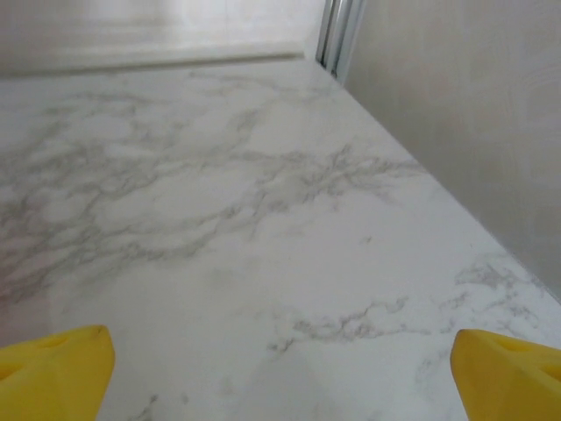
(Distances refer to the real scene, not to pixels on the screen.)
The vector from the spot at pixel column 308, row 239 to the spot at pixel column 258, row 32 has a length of 32.1 centimeters.
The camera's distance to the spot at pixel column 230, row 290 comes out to 21.6 centimeters.
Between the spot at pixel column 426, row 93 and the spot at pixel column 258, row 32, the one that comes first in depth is the spot at pixel column 426, row 93.
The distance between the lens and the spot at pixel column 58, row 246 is 22.2 centimeters.
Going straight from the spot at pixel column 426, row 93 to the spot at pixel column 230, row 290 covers 29.7 centimeters.
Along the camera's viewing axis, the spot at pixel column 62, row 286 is 20.4 centimeters out.
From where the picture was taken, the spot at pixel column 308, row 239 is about 25.2 centimeters away.
